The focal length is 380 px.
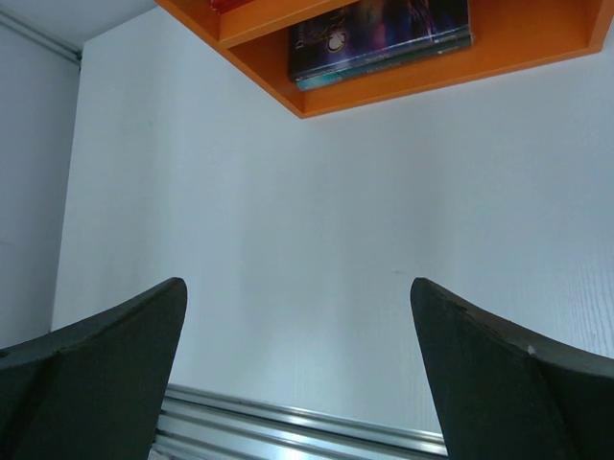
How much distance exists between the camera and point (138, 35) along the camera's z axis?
0.755m

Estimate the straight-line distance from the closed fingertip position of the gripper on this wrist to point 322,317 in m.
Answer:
0.341

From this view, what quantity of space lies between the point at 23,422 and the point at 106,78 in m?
0.894

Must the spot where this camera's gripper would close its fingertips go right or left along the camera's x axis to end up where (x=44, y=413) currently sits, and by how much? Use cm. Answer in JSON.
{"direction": "left", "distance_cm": 4.4}

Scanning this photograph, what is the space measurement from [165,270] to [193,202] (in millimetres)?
123

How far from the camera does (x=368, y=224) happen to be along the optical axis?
466 mm

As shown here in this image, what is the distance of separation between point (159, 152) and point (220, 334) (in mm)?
346

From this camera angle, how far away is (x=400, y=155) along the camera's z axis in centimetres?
45.9

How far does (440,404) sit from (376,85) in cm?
43.2

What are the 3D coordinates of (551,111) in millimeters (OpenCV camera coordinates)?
(255, -127, 388)

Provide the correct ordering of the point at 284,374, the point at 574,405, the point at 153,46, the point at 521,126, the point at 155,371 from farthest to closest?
the point at 153,46 > the point at 284,374 > the point at 521,126 > the point at 155,371 > the point at 574,405

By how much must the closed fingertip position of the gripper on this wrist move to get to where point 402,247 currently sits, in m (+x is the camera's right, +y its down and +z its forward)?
(0.116, -0.003, 0.293)

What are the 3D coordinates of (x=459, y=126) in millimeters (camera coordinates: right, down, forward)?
(175, -122, 430)

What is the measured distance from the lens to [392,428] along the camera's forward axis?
16.60 inches

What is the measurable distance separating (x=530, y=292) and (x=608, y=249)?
7.9 cm

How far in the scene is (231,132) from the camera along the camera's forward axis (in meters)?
0.595

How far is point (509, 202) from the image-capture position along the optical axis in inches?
15.54

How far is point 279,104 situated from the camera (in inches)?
21.98

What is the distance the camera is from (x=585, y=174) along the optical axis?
36.7 centimetres

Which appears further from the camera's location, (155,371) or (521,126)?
(521,126)

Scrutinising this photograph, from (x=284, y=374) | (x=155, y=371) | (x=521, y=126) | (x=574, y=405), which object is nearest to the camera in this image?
(x=574, y=405)

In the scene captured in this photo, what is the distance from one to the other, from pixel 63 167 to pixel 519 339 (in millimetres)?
1013

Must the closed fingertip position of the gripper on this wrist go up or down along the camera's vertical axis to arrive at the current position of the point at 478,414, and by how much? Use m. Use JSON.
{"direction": "down", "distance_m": 0.025}

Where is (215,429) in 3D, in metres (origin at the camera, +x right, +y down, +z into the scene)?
(-0.131, 0.281, 0.532)

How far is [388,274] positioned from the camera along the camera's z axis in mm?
446

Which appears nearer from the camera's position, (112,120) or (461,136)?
(461,136)

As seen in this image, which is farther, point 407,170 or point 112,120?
point 112,120
